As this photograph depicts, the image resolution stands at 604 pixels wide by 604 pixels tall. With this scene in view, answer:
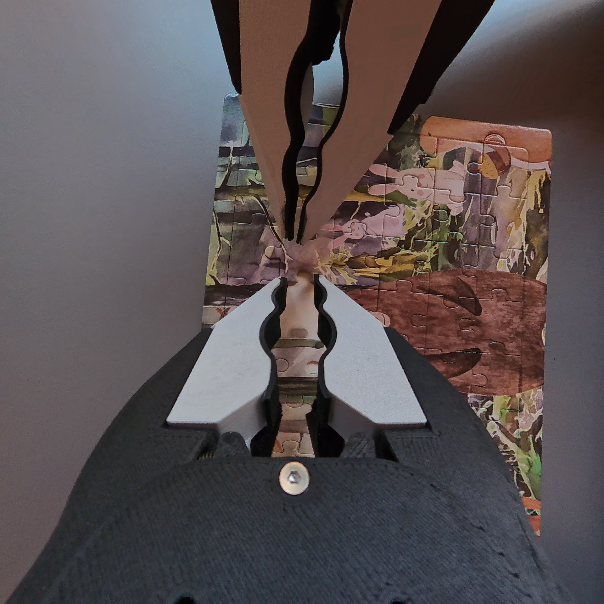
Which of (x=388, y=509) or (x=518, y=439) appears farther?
(x=518, y=439)

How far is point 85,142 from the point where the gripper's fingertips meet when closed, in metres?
0.156

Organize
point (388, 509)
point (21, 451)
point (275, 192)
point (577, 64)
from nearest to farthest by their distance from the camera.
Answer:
point (388, 509), point (275, 192), point (21, 451), point (577, 64)

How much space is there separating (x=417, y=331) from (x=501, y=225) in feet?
0.292

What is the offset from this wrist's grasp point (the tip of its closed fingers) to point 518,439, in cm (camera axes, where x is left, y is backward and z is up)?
(-13.6, -0.6, -10.0)

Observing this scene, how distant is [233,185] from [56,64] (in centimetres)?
13.1

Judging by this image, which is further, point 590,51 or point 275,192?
point 590,51

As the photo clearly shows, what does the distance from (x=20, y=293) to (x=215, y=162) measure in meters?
0.139

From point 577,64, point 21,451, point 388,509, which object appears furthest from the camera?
point 577,64

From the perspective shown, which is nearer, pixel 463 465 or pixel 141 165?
pixel 463 465

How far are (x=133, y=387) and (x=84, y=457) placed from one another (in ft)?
0.156

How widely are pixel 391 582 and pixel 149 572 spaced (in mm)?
37

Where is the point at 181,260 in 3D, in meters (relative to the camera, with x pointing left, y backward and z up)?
(0.074, -0.154, 0.025)

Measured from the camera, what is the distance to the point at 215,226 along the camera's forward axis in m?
0.156

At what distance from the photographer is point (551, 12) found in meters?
0.174

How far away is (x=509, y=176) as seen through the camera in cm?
16.7

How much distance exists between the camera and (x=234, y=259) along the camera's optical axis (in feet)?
0.512

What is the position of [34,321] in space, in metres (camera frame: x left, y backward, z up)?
(0.157, -0.149, -0.011)

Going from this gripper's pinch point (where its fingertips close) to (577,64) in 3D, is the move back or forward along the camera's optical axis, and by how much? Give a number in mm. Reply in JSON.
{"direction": "forward", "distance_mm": 20}

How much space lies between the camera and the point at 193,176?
6.19 inches

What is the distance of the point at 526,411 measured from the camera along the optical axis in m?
0.160

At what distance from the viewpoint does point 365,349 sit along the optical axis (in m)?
0.085

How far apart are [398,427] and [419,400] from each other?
0.011 meters

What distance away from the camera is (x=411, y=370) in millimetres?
78

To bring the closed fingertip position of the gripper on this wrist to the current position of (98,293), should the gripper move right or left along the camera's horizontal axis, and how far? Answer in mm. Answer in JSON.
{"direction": "left", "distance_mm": 121}

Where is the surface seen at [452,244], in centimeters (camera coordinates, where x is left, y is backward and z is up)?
(-9.7, -16.3, 3.7)

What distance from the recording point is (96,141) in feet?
0.509
